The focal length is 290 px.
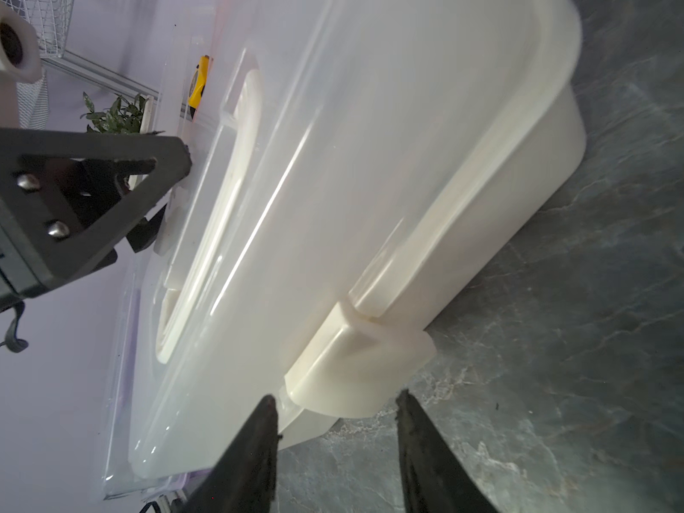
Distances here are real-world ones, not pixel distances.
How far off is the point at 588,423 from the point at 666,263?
0.207 ft

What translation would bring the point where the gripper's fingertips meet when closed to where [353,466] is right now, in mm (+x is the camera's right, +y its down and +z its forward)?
(10, 85, 105)

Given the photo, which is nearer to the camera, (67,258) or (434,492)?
(434,492)

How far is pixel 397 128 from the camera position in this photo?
0.07 m

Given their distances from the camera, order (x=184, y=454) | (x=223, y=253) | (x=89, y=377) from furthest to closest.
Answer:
(x=89, y=377) → (x=184, y=454) → (x=223, y=253)

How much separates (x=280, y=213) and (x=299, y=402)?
0.07m

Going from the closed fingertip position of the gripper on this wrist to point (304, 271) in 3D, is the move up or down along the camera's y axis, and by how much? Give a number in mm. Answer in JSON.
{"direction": "up", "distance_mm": 45}

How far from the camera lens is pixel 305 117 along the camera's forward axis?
6.4 centimetres

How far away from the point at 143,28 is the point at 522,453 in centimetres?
82.0

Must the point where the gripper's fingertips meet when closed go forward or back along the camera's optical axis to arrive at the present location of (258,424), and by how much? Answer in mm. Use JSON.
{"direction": "back", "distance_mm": 18}

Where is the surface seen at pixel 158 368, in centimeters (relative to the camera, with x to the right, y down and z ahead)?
(-8.9, 5.0, 13.7)

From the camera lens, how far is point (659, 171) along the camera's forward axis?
11.2 centimetres

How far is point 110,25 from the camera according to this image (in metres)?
0.55

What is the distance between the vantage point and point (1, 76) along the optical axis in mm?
143

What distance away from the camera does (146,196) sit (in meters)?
0.14

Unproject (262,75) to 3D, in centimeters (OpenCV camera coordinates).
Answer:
(-2.4, -5.1, 8.6)

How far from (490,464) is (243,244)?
14.8 cm

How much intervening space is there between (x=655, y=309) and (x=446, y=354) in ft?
0.28

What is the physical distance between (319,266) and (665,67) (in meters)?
0.15

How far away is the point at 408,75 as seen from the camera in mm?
60

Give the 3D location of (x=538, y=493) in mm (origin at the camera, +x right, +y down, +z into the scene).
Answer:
(82, 93, 125)

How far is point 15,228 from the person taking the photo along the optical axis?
0.10 m

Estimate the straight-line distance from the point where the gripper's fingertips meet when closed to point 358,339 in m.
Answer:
0.02

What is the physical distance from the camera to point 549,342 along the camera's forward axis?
0.426 ft

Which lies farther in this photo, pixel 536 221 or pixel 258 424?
pixel 536 221

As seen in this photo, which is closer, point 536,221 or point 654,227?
point 654,227

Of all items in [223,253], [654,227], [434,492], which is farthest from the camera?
[654,227]
